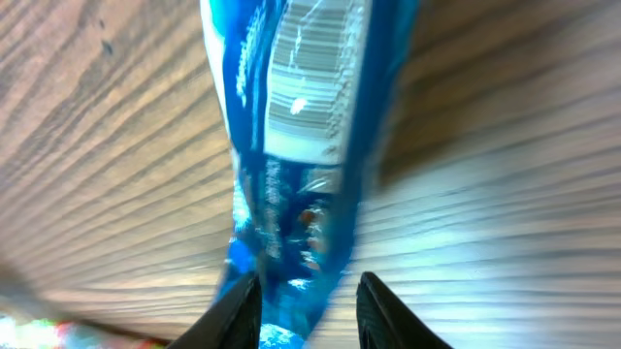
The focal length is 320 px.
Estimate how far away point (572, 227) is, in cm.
9.7
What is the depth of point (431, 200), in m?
0.106
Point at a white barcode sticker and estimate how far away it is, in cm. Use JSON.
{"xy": [317, 47], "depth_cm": 8.2}
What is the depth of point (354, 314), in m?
0.145
